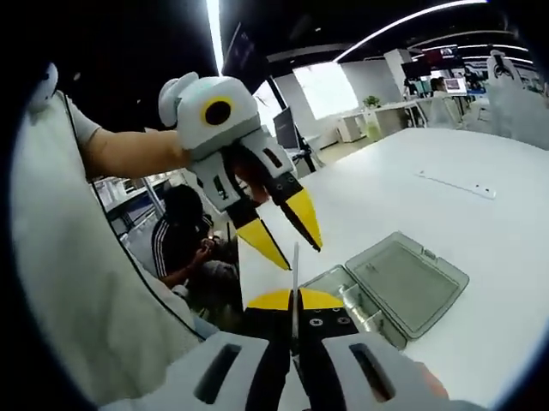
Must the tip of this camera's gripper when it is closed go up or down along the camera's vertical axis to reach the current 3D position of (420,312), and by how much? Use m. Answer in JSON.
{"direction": "down", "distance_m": 0.073}

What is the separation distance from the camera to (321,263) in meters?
0.341

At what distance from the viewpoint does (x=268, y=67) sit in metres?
0.590

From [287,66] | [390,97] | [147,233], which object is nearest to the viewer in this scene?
[147,233]

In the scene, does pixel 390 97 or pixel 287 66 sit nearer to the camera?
pixel 287 66

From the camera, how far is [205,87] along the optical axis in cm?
10.6

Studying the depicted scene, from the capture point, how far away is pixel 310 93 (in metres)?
4.037

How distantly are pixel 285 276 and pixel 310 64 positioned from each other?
5278 mm

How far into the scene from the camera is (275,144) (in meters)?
0.166

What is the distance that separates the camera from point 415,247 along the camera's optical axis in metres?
0.232

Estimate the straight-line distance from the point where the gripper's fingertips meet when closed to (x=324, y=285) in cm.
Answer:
15.3

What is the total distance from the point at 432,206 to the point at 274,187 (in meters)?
0.370

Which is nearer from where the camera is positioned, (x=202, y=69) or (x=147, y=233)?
(x=147, y=233)

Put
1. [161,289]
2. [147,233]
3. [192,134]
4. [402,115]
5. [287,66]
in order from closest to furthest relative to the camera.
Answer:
[192,134] < [161,289] < [147,233] < [402,115] < [287,66]

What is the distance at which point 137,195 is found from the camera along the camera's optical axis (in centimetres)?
144.7

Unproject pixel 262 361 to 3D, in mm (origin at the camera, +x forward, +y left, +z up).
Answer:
(42, 9, -50)

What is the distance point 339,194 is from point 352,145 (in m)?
3.950

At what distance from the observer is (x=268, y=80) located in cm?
83.4

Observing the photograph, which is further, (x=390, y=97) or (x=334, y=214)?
(x=390, y=97)

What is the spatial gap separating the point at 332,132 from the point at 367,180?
4.497 m

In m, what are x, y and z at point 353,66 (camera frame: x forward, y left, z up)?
(3.847, -1.927, 4.190)

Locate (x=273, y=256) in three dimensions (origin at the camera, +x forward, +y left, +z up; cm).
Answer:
(13.5, 1.2, -3.7)

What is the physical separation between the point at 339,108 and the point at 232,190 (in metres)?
5.145

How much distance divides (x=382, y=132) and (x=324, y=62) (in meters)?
2.623

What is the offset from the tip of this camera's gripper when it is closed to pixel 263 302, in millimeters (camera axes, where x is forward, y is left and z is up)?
(-44, 24, 7)

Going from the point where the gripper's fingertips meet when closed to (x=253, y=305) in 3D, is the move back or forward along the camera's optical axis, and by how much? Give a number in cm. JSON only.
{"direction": "back", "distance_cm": 4.7}

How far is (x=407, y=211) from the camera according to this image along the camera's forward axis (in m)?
0.345
